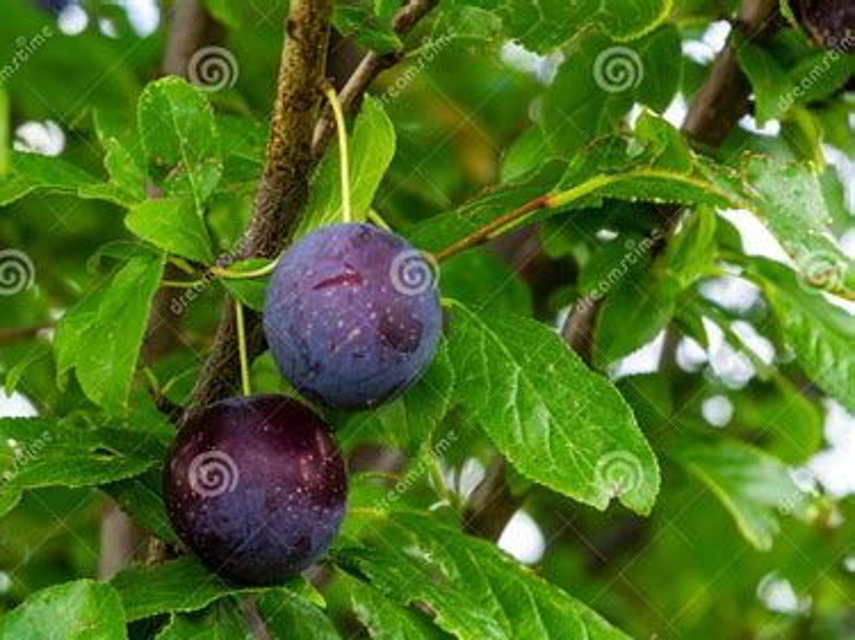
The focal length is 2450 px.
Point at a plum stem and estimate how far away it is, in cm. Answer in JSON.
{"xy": [343, 146], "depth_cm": 45.0}
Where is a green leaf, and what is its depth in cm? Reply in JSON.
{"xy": [566, 638], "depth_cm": 49.6}
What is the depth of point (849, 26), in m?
0.546
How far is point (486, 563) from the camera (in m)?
0.511
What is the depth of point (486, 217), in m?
0.499
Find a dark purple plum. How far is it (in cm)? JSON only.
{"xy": [352, 315], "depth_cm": 44.1}
